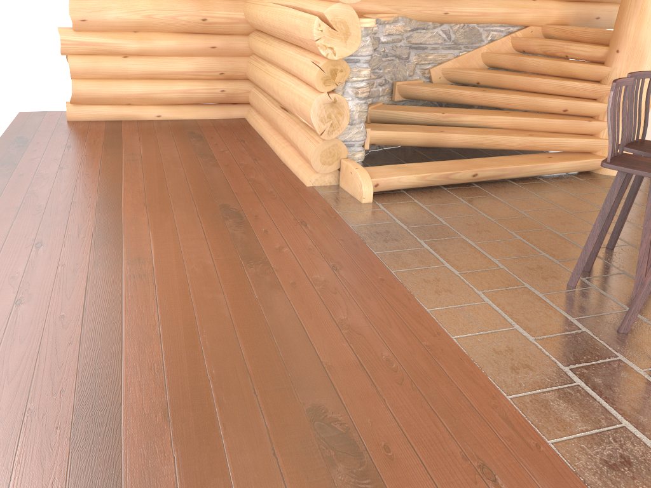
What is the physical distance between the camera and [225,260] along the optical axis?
386 cm

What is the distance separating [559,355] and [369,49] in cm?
320

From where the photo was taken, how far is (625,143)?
3.82 m

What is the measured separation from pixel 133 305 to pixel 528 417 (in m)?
2.20

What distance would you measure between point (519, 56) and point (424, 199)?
101 inches

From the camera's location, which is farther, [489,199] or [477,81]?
[477,81]

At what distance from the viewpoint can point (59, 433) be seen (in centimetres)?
234

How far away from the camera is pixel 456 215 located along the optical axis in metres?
4.85

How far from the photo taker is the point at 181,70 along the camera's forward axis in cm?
748

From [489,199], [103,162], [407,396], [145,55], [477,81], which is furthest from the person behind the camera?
[145,55]

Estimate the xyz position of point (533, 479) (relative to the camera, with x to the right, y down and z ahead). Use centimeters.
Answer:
(83, 93, 224)

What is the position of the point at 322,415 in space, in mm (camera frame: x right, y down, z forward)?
(-16, 765, 2509)

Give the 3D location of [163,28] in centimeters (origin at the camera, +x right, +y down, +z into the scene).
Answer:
(-207, -276, 721)

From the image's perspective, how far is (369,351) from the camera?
117 inches

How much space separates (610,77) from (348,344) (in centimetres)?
470

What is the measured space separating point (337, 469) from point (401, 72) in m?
5.22

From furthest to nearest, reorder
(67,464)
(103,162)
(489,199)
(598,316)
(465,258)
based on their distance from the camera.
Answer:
(103,162) → (489,199) → (465,258) → (598,316) → (67,464)

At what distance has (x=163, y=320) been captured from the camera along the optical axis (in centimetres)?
315

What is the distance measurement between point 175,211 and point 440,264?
7.20ft

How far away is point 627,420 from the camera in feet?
8.45

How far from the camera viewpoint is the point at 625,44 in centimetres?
577

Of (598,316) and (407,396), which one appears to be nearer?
(407,396)

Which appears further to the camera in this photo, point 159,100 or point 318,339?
point 159,100
